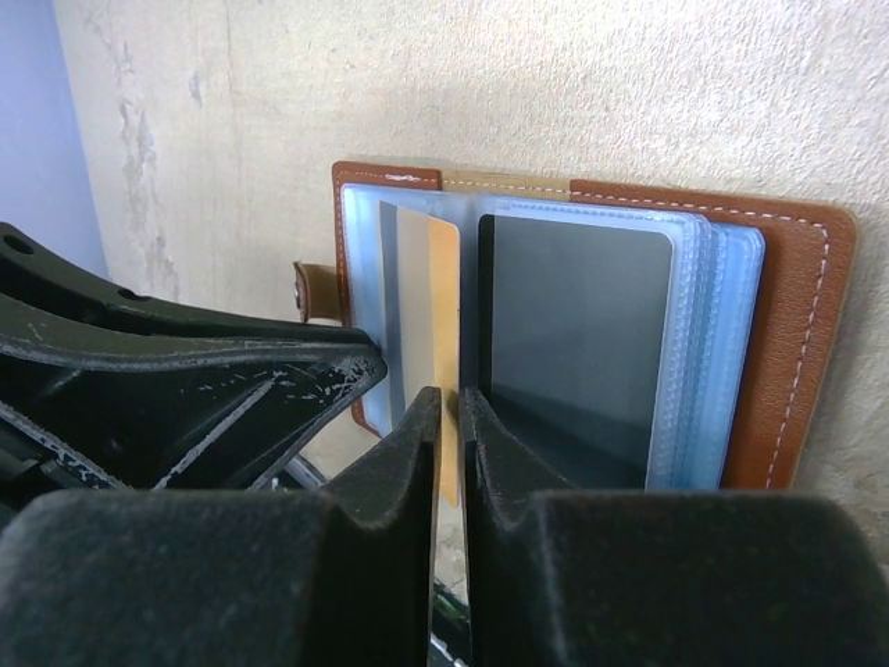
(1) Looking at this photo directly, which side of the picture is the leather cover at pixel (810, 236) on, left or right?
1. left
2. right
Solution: 2.
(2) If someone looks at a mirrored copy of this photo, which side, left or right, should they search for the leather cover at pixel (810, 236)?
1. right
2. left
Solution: 2.
